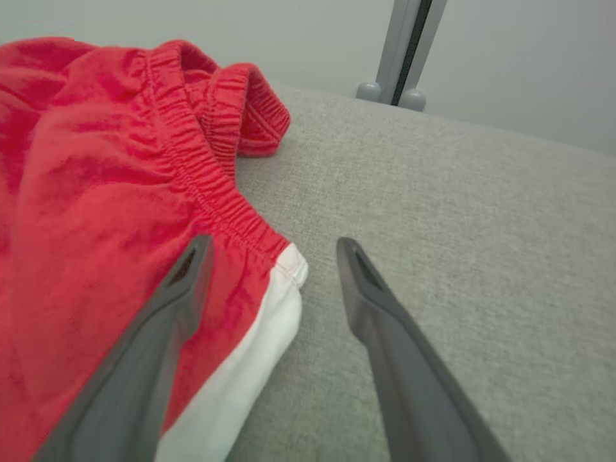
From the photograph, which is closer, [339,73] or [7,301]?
[7,301]

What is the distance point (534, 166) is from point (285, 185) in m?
0.172

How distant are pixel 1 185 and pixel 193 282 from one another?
89 mm

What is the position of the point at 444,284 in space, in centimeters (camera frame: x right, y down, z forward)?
(6.1, 2.4, 14.6)

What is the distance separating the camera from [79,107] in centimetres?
12.3

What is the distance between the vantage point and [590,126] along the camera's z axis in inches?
18.80

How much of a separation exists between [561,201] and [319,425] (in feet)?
0.627

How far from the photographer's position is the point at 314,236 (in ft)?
0.514

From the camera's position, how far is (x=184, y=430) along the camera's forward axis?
8.6 centimetres

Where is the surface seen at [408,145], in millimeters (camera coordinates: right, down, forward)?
(69, -59, 223)

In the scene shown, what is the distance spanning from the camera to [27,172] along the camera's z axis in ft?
0.314

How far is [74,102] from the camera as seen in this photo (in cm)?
12.9

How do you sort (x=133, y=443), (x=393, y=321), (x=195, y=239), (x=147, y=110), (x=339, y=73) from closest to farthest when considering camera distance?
(x=133, y=443) → (x=393, y=321) → (x=195, y=239) → (x=147, y=110) → (x=339, y=73)

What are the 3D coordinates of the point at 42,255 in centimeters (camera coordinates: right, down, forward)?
(-7.7, 0.7, 8.4)

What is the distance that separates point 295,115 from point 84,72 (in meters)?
0.139

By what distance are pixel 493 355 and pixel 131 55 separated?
20.9 centimetres

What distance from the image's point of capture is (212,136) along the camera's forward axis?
0.133 m

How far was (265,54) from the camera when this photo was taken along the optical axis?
53.4 cm

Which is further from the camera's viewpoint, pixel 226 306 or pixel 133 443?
pixel 226 306

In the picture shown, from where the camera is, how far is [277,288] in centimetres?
11.2

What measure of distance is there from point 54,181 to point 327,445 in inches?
4.88

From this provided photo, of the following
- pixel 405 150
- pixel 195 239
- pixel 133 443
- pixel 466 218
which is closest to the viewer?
pixel 133 443

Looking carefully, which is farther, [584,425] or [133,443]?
[584,425]
